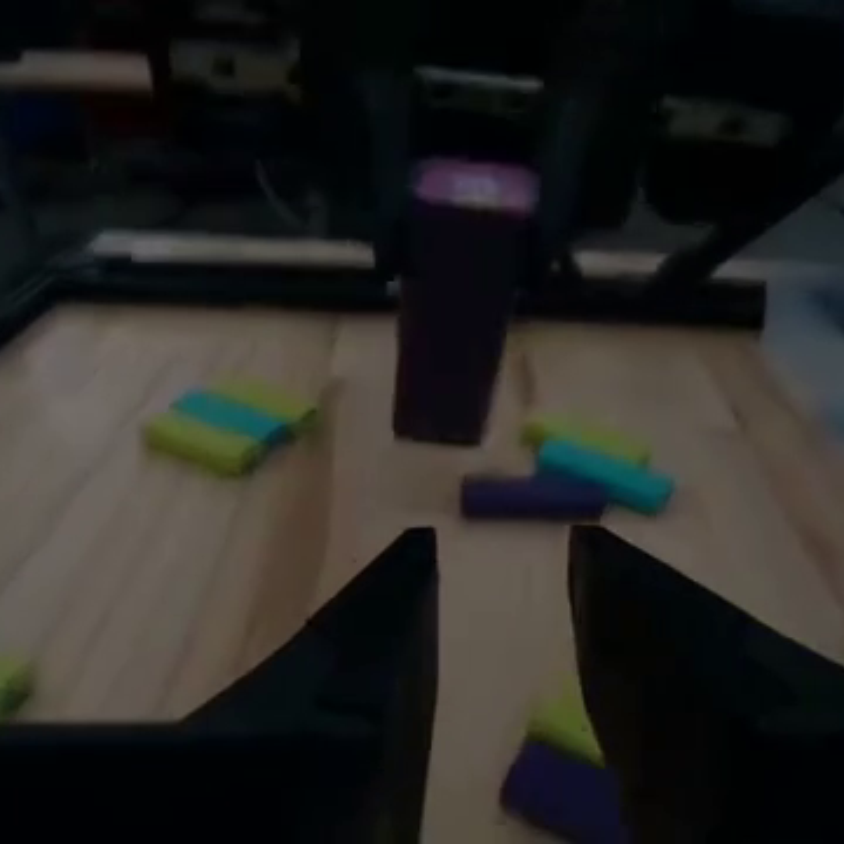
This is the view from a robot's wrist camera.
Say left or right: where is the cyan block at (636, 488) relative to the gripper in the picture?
right
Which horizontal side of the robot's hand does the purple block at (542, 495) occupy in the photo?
right
